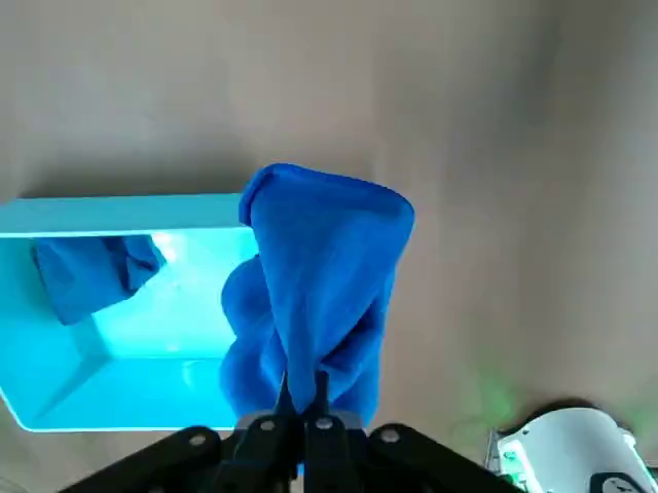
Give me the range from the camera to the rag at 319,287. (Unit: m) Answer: About 0.153 m.
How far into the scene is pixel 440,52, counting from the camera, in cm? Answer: About 34.1 cm.
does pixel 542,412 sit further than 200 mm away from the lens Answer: Yes.
